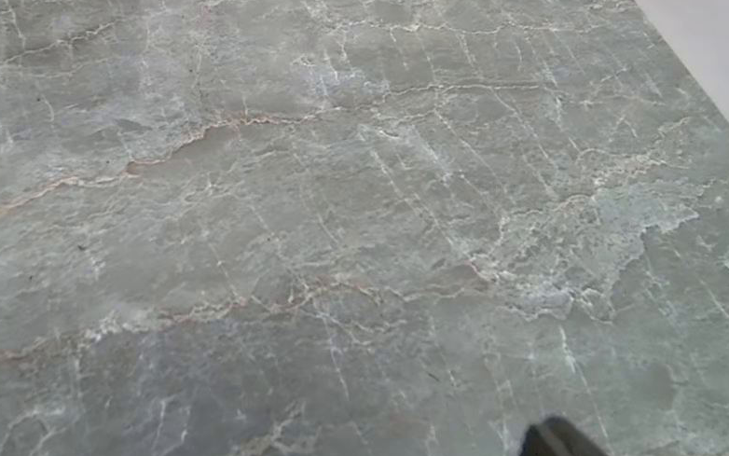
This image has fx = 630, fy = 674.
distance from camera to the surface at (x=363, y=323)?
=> 206 mm.
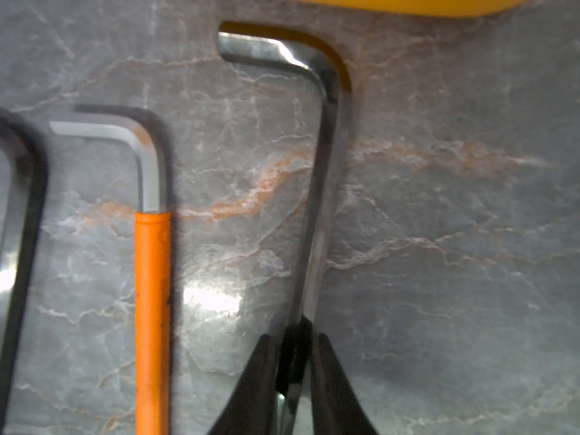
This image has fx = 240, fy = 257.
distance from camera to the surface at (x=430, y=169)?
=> 88 mm.
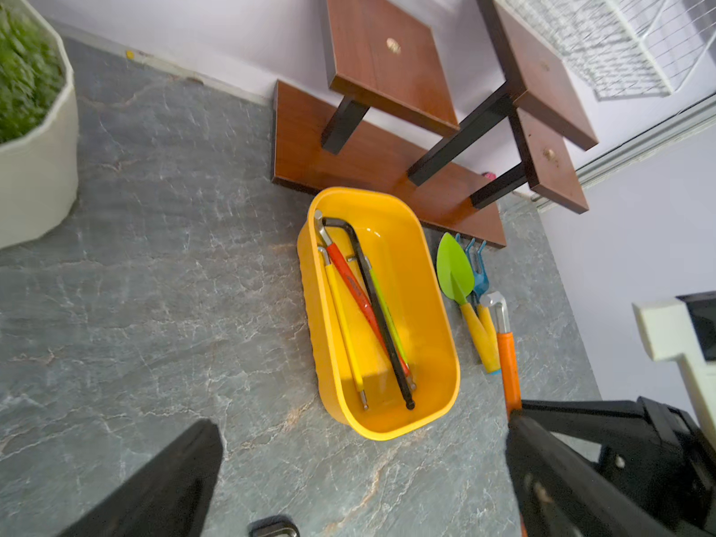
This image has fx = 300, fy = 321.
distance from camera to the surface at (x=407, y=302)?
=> 396 mm.
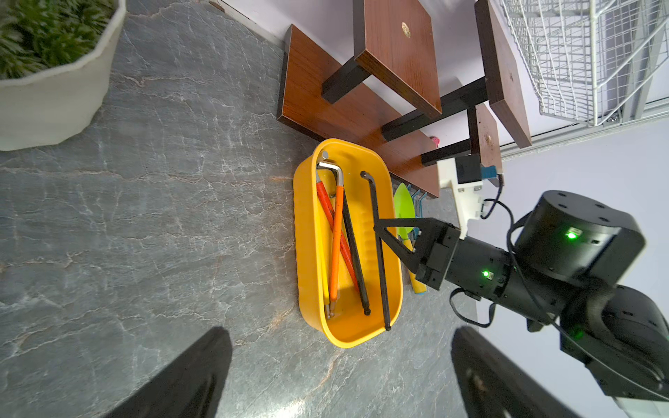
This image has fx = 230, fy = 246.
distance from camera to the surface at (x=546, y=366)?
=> 616 mm.
